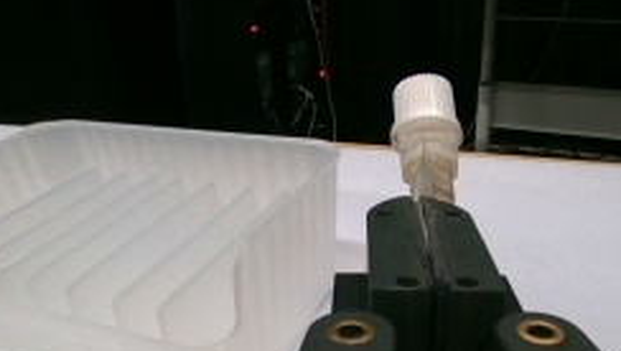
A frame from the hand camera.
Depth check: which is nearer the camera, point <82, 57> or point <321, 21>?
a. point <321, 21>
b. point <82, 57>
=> b. point <82, 57>
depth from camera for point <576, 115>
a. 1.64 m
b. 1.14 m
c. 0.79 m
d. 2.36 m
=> a. 1.64 m
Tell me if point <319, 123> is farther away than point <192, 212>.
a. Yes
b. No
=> a. Yes
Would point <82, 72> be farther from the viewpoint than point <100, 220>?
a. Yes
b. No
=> a. Yes
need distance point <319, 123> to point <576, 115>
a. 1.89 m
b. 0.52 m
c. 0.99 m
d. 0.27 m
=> c. 0.99 m
